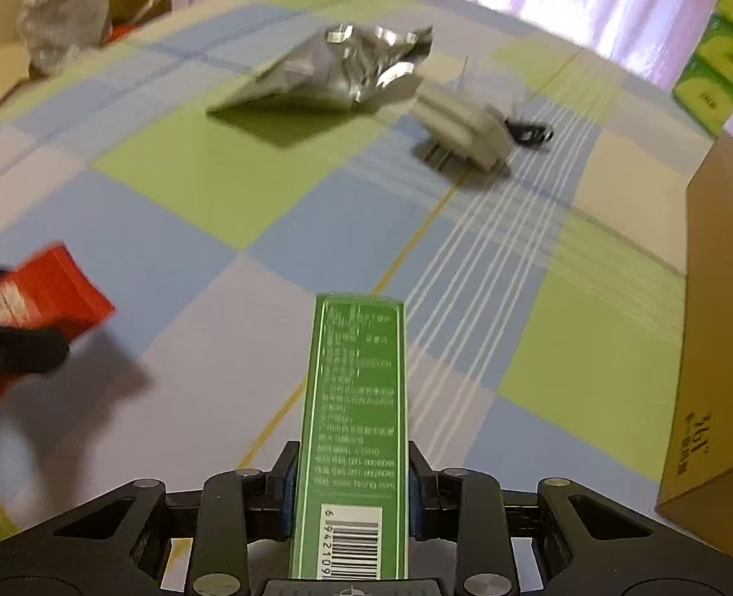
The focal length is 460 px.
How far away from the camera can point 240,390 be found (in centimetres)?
18.8

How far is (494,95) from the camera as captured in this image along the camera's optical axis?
394mm

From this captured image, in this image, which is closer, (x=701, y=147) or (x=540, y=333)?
(x=540, y=333)

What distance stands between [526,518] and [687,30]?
1.565 meters

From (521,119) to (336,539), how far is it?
38.3cm

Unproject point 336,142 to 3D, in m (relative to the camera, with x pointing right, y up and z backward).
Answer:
(-0.020, 0.109, -0.310)

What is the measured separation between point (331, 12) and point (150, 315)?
0.462m

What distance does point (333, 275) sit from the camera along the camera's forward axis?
234mm

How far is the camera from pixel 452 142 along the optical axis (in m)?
0.283

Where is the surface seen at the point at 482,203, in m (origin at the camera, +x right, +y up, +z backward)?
(0.075, 0.061, -0.290)

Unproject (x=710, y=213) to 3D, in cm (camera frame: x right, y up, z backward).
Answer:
(26.3, 7.2, -27.9)

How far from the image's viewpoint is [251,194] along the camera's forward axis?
0.265 m

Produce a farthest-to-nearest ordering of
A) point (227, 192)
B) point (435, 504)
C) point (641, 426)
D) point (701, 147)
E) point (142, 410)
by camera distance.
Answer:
point (701, 147)
point (227, 192)
point (641, 426)
point (142, 410)
point (435, 504)

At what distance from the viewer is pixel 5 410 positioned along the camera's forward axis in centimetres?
16.1

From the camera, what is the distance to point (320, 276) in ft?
0.764

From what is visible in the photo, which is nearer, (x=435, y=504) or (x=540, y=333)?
(x=435, y=504)

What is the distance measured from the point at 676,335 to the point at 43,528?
317 millimetres

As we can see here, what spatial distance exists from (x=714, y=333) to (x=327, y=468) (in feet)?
0.750

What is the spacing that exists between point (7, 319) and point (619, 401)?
27.5cm

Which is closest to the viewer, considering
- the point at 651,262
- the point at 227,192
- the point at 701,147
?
the point at 227,192

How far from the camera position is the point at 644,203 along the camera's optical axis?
1.087 feet

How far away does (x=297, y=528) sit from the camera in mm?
95
